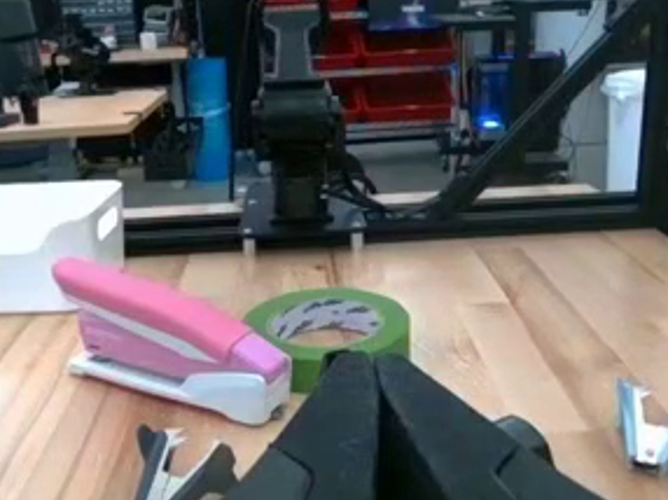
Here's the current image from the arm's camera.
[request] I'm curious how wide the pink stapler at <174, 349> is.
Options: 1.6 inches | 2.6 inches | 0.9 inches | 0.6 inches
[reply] 2.6 inches
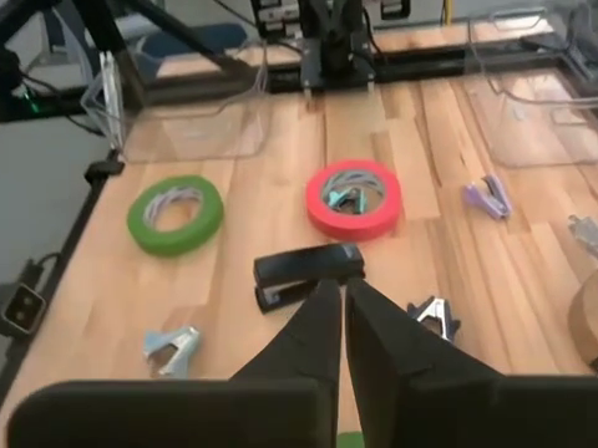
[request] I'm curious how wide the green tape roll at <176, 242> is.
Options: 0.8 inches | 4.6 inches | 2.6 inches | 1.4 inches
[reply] 4.6 inches
